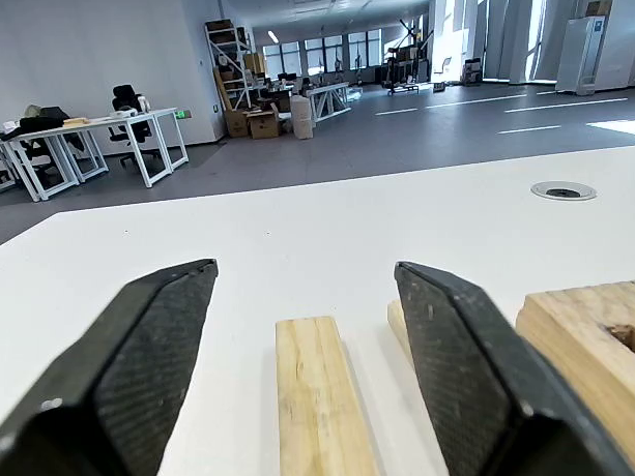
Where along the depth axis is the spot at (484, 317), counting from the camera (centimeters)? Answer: It's about 6.2 centimeters away.
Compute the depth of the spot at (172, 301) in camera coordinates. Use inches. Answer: Estimated at 2.8 inches.
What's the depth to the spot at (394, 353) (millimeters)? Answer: Maybe 178 millimeters.
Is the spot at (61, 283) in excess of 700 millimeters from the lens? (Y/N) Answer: N
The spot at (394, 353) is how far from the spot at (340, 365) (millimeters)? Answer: It's about 44 millimeters.
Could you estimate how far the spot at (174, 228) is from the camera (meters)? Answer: The depth is 0.387 meters.
